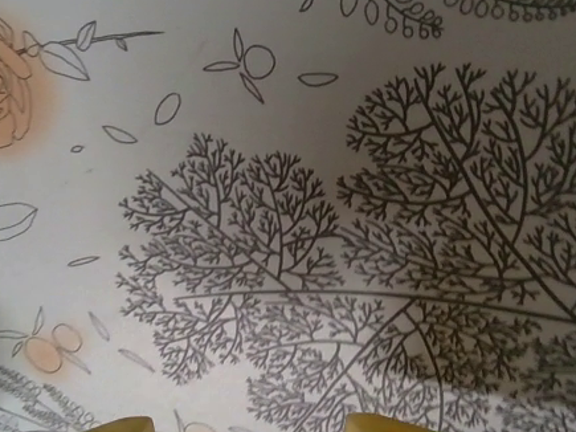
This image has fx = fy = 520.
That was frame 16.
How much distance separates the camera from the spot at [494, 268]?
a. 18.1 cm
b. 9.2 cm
b.
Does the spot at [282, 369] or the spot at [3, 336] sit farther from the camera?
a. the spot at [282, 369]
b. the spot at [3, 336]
b.
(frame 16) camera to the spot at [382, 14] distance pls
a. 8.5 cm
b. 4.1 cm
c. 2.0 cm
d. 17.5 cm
a.
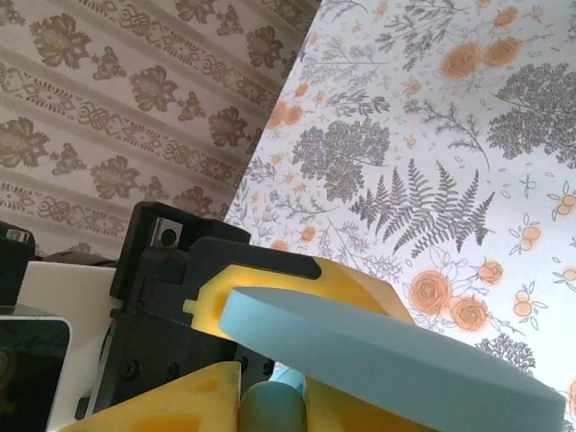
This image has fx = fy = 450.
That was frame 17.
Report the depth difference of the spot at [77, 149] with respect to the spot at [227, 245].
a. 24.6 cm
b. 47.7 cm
b.
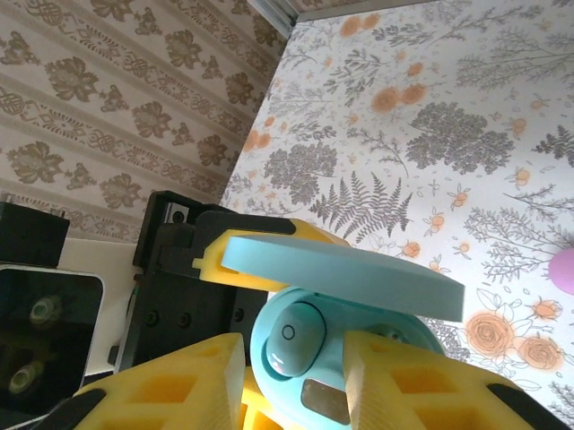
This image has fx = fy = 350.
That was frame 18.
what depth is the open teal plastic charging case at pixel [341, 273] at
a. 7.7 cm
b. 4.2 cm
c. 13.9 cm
a.
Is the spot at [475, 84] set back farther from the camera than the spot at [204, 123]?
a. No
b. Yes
a.
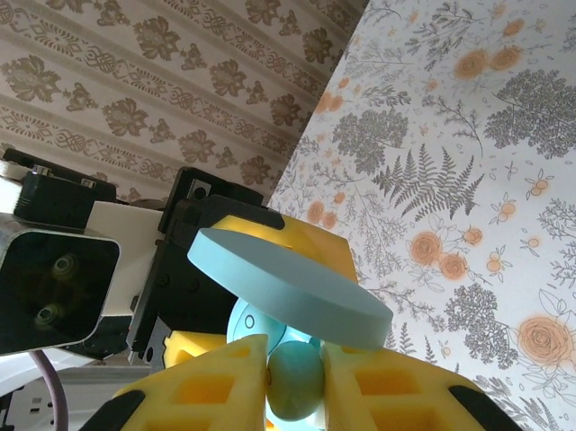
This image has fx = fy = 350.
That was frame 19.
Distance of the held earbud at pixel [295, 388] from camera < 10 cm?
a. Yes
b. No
a.
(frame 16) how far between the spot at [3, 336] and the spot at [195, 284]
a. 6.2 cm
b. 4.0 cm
a.
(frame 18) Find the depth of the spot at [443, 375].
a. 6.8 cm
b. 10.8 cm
a.
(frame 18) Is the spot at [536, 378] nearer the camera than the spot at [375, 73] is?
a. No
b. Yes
b.
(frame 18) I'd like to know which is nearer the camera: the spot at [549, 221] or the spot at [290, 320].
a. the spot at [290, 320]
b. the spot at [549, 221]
a.
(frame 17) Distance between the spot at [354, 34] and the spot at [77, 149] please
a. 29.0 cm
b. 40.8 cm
b.
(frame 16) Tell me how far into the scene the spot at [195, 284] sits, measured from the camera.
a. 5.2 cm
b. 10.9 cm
b.
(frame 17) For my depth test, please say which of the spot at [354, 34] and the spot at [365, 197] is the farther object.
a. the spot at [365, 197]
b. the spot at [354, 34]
b.
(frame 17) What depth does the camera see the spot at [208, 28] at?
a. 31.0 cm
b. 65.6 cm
b.
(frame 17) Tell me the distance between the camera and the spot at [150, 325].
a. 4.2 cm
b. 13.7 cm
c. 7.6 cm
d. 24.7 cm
b.
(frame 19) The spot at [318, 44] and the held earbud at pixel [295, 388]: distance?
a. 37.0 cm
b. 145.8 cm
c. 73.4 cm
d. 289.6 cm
c.
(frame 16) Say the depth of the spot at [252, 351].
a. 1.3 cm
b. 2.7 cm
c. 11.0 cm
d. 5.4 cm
c.
